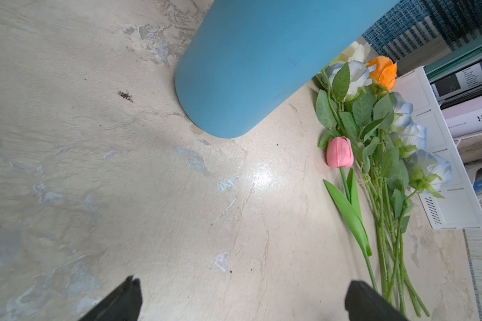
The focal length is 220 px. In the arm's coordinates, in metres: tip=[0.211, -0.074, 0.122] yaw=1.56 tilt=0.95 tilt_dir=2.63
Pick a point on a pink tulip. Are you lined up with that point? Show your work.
Pink tulip: pixel (338, 151)
Going straight down, the gripper lands at: (172, 270)
Offset right in the picture ≈ 0.208 m
Offset up in the picture ≈ 0.136 m
Picture right, in the arm's axes = (cos(yaw), sin(yaw)) = (cos(1.56), sin(1.56)) = (0.011, 1.000)
Picture up, in the arm's axes = (-sin(yaw), cos(yaw)) = (-1.000, 0.011)
Move = offset right * picture right + offset up * picture up = 0.208 * (0.011, 1.000) + 0.136 * (-1.000, 0.011) = (-0.134, 0.209) m
New position = tip + move = (0.211, -0.074) + (-0.134, 0.209) = (0.077, 0.135) m
Distance to move = sqrt((-0.134)^2 + 0.209^2) = 0.248 m
Lined up (within 0.02 m)? 0.248 >= 0.02, so no
